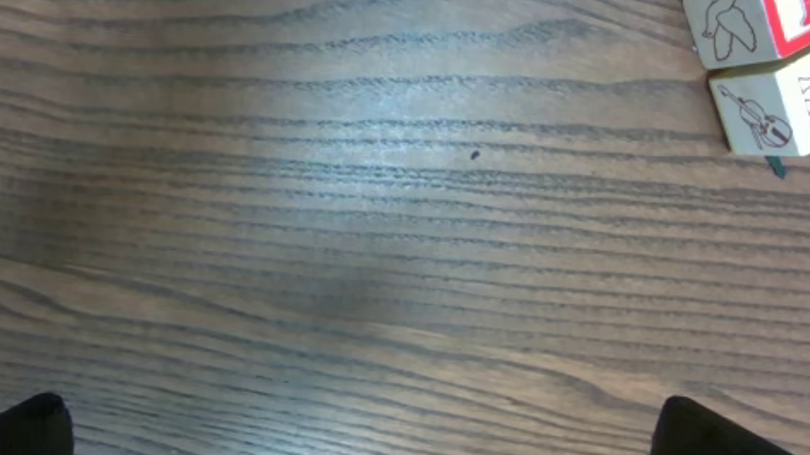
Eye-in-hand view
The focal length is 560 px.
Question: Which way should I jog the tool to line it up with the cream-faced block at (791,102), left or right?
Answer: Right.

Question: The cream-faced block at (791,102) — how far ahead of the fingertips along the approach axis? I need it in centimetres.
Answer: 10.6cm.

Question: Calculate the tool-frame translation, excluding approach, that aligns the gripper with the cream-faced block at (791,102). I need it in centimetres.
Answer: Right by 14.1cm / up by 3.2cm.

